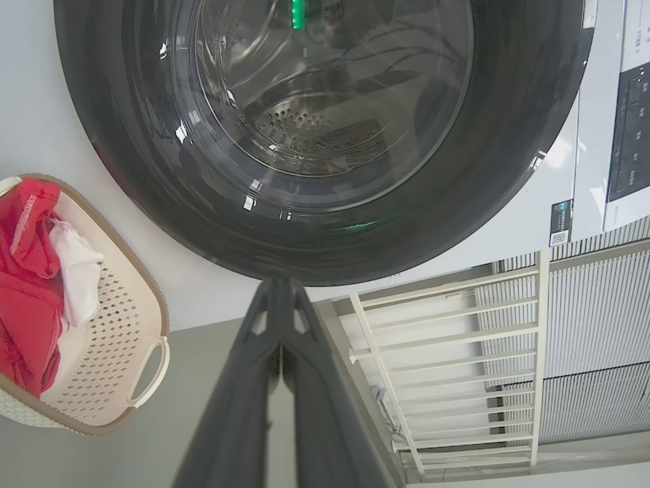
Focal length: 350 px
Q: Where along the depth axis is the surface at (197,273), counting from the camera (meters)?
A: approximately 0.525 m
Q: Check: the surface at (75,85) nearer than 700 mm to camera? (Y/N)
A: Y
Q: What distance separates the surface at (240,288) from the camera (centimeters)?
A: approximately 54.4 cm
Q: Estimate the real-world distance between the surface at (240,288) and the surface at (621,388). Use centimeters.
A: approximately 281.7 cm
